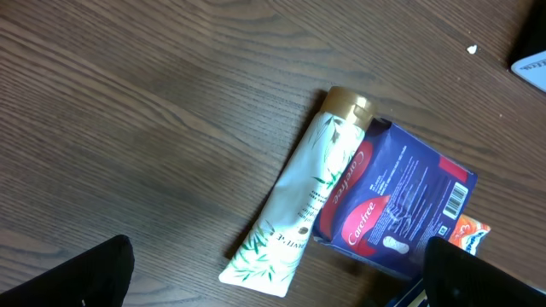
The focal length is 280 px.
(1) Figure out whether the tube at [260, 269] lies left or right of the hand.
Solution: left
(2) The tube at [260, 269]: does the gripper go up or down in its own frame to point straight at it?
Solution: down
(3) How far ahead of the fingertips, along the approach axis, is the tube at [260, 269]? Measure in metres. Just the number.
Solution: 0.115
